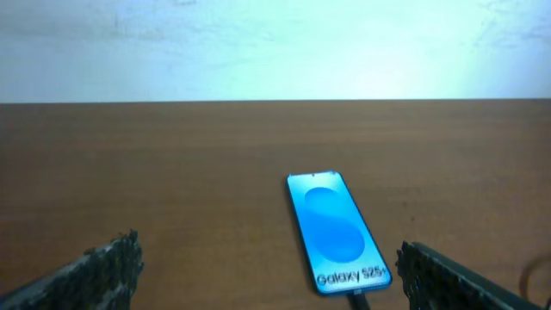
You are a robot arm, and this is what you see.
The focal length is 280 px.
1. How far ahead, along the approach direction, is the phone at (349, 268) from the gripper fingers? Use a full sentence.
The forward offset of the phone at (349, 268) from the gripper's fingertips along the gripper's axis is 0.122 metres.
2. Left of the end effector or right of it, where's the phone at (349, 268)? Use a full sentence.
To grasp the phone at (349, 268), the jaws have to slide right.
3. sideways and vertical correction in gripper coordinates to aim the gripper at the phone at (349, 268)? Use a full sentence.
The sideways and vertical offset from the gripper's axis to the phone at (349, 268) is 0.071 metres right and 0.143 metres down.
